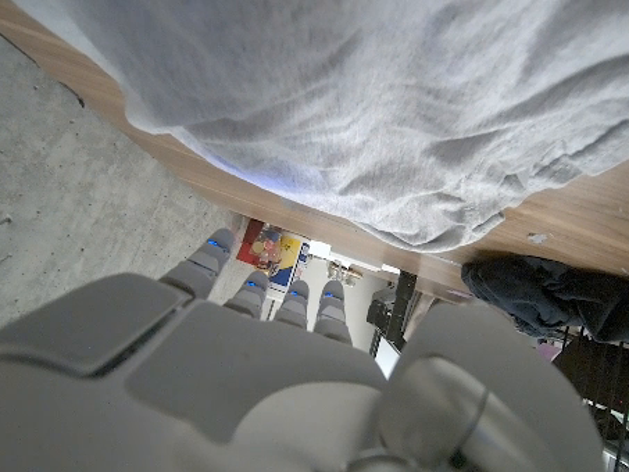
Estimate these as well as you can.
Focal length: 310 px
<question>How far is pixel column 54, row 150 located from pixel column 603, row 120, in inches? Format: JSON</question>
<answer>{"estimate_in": 18.3}</answer>
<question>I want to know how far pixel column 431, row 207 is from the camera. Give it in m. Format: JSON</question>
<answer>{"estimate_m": 0.215}</answer>
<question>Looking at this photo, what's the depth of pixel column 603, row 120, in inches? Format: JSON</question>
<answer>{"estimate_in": 4.6}</answer>
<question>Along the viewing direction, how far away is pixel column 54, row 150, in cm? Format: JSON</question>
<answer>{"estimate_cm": 36.1}</answer>
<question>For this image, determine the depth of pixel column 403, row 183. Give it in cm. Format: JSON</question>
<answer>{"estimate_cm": 18.6}</answer>
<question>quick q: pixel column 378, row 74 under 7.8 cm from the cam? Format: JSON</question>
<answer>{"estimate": false}</answer>
